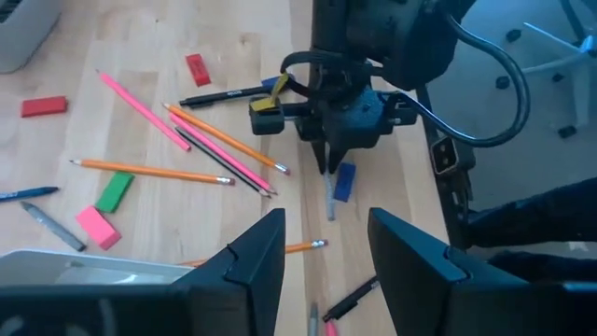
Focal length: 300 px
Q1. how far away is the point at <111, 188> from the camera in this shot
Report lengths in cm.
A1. 34.1

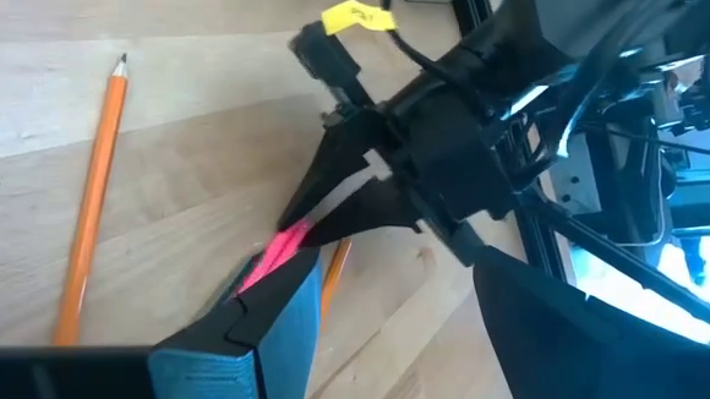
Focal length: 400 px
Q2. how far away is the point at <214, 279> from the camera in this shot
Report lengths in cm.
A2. 22.2

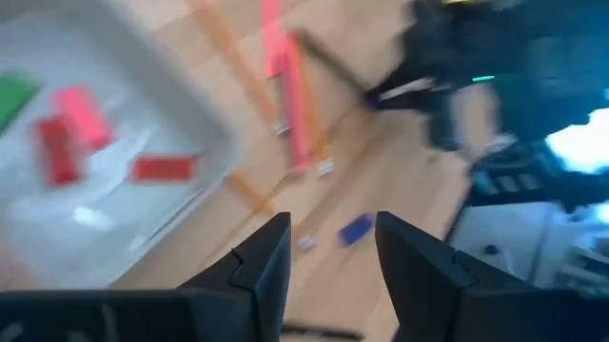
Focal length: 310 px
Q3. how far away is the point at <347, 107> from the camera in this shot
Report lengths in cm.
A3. 39.3

